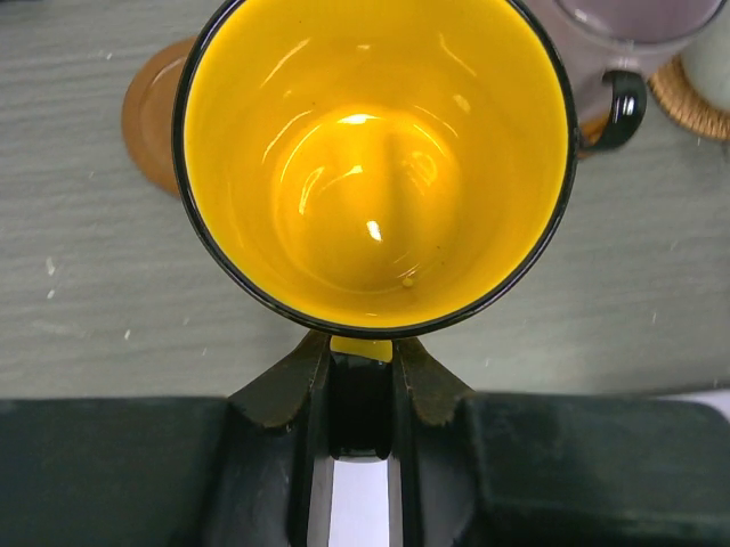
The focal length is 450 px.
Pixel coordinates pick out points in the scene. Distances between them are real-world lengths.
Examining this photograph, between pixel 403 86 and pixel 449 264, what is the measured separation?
0.054m

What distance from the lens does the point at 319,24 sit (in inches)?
4.30

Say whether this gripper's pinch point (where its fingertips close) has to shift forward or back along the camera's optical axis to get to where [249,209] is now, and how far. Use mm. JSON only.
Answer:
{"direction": "back", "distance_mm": 28}

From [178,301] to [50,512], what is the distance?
0.260 m

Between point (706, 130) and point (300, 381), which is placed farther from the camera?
point (706, 130)

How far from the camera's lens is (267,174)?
0.130 meters

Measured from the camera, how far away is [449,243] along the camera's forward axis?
13.9 centimetres

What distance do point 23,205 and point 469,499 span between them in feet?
1.103

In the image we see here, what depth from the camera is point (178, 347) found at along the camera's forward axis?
10.58 inches

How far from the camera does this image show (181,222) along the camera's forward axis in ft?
0.918

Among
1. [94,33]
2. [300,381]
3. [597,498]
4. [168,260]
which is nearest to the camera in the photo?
[597,498]

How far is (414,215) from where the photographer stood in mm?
141

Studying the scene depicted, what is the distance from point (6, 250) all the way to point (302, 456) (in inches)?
11.89

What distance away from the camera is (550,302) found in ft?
0.891

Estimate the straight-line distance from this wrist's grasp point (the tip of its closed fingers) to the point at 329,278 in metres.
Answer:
0.021

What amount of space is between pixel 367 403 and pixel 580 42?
7.46 inches

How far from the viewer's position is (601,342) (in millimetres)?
268

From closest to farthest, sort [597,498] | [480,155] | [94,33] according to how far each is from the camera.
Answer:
1. [597,498]
2. [480,155]
3. [94,33]

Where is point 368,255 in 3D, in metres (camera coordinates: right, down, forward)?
(0.001, -0.006, 0.140)

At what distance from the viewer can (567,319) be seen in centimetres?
27.0

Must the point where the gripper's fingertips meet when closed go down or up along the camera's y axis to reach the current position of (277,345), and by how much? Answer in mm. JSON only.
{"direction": "down", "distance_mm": 25}

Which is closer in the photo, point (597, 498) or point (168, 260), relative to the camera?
point (597, 498)

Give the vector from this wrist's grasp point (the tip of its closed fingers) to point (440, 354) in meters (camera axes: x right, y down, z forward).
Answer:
(0.048, 0.031, 0.118)

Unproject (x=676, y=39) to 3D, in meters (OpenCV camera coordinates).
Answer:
(0.136, -0.103, 0.193)

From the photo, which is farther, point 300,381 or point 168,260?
point 168,260

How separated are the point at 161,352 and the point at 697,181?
0.352 m

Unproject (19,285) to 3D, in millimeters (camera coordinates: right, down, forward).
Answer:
(-215, 6, 274)
